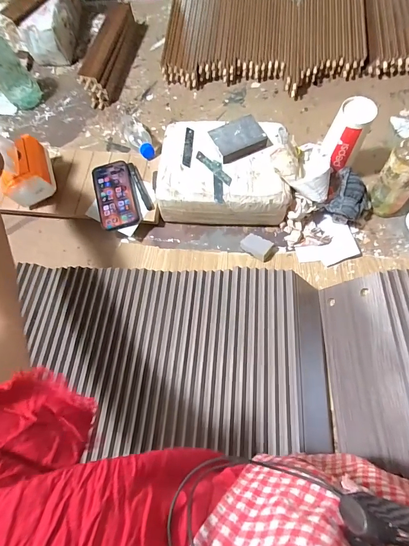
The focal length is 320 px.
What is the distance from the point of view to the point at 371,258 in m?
0.640

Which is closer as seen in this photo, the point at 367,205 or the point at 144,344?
the point at 144,344

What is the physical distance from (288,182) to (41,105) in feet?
2.324

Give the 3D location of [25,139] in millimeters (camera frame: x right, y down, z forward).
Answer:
(-366, -272, 643)

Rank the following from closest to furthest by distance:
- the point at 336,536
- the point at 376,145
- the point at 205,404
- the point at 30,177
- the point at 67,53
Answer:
1. the point at 336,536
2. the point at 205,404
3. the point at 30,177
4. the point at 376,145
5. the point at 67,53

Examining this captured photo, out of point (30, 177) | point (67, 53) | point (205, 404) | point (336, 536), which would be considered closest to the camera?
point (336, 536)

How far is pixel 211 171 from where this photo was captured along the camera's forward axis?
2.035ft

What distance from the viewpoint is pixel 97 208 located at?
67.4cm

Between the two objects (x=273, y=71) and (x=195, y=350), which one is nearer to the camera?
(x=195, y=350)

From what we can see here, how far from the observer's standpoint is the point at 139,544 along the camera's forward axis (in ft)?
0.512

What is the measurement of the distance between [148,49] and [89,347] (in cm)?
85.9

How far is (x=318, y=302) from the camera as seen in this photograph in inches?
23.33

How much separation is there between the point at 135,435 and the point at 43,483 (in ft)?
0.963

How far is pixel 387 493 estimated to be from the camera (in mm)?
239

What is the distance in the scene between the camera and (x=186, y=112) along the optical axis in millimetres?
820

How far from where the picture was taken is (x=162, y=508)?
0.179 metres

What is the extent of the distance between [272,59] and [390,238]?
1.740 ft

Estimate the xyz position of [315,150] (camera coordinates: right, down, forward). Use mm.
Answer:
(213, -233, 603)

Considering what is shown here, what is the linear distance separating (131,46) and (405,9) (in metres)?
0.729

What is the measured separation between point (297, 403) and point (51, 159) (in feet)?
2.378

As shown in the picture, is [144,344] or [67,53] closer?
[144,344]

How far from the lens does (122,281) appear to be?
21.22 inches

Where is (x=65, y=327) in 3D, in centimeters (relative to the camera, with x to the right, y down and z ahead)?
(-22.4, 8.7, 51.0)
